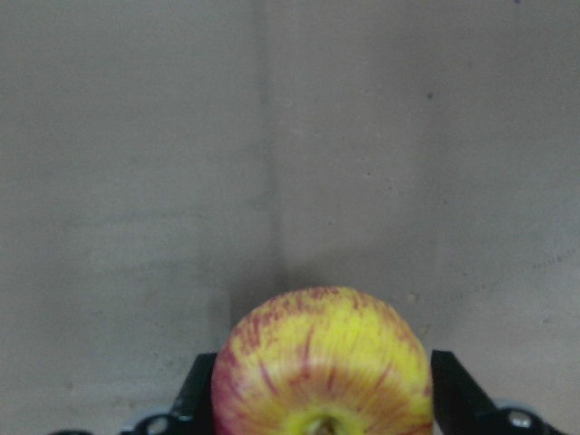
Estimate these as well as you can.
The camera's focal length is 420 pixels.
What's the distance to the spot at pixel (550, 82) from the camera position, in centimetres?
16.0 cm

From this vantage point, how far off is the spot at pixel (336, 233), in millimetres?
161 mm

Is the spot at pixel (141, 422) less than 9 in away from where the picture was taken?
Yep

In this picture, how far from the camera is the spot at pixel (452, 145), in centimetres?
16.0 cm

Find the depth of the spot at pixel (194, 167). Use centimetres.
15.7 cm

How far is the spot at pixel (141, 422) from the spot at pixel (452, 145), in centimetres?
13.8 cm

